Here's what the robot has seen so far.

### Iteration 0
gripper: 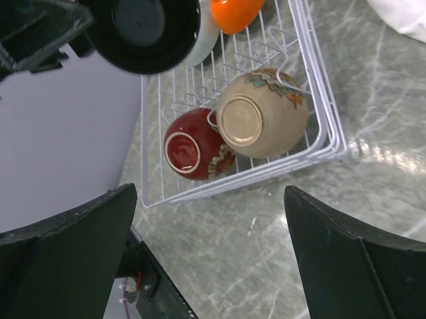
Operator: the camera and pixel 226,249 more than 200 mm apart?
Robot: yes
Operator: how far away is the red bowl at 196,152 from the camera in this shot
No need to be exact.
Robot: approx. 358 mm
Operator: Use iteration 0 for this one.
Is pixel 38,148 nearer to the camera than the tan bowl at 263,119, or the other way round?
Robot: the tan bowl at 263,119

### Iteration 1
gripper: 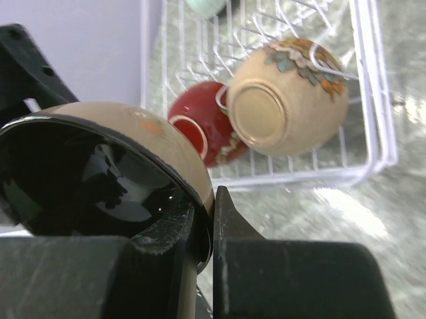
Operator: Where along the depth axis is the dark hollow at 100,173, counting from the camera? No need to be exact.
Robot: approx. 162 mm
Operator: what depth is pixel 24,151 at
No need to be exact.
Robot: approx. 132 mm
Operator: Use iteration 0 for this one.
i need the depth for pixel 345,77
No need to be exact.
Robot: approx. 323 mm

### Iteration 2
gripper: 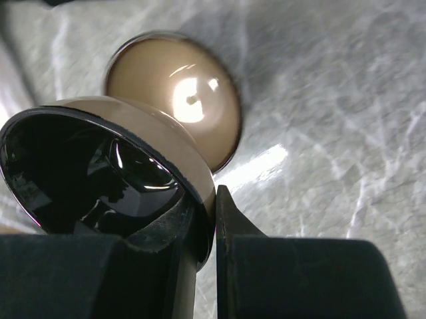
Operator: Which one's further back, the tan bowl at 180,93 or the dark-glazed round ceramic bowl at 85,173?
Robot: the tan bowl

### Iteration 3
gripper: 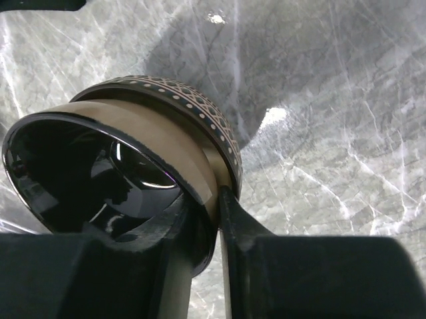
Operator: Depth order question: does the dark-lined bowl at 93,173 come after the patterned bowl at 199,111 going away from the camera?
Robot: yes
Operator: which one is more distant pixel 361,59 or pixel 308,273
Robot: pixel 361,59

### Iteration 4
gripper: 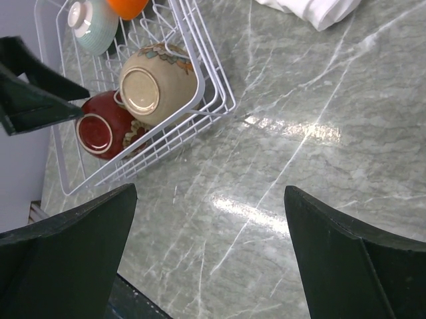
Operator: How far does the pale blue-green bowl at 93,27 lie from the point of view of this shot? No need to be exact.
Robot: approx. 487 mm

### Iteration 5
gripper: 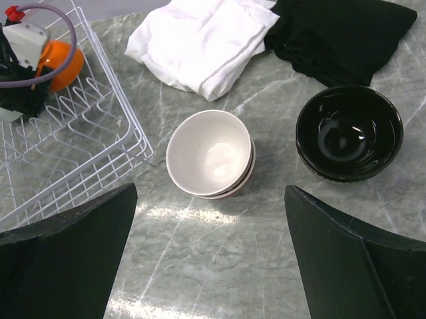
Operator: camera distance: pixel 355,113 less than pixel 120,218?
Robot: no
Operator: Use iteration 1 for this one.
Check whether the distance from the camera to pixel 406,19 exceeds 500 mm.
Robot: no
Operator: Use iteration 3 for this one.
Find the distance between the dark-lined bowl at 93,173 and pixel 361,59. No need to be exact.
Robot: approx. 172 mm
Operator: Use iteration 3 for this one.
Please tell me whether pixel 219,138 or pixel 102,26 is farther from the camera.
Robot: pixel 102,26
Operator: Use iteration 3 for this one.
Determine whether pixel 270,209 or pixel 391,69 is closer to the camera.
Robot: pixel 391,69
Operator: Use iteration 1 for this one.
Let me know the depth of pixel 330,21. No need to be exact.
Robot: approx. 287 mm
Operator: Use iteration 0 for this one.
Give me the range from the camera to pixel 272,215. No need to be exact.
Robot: approx. 371 mm
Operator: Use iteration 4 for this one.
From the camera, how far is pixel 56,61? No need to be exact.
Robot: approx. 732 mm
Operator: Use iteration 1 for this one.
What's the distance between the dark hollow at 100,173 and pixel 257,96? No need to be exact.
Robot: approx. 134 mm
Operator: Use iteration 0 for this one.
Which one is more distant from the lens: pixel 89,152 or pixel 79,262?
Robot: pixel 89,152
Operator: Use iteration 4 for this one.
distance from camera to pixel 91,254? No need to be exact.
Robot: approx. 100 mm
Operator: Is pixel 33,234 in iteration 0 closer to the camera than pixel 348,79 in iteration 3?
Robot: yes
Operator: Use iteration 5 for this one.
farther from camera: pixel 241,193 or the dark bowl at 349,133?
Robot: pixel 241,193
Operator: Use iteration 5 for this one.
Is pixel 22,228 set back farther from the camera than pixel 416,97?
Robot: no
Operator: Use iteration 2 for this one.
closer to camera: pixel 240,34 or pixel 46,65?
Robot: pixel 240,34
